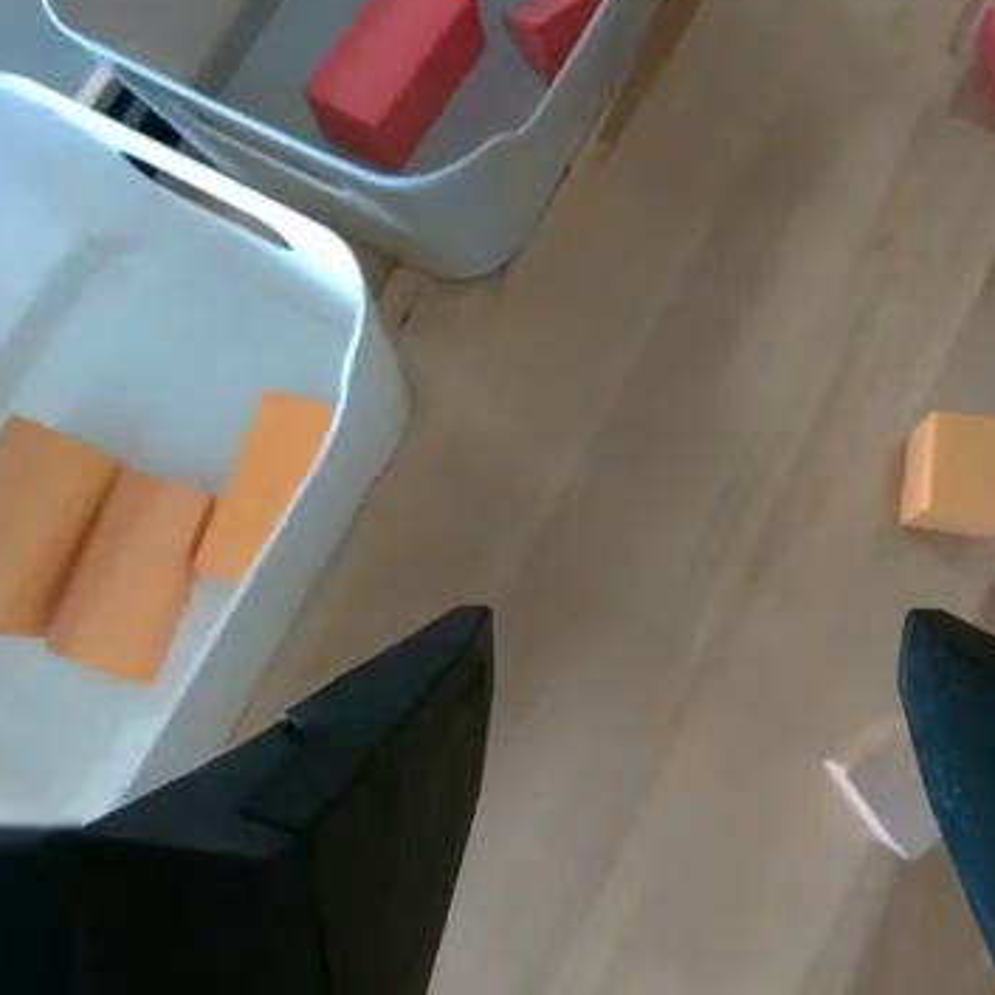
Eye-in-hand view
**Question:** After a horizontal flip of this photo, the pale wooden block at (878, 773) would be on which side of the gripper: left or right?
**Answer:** Left.

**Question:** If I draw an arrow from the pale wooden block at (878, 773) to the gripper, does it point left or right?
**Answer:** Left.

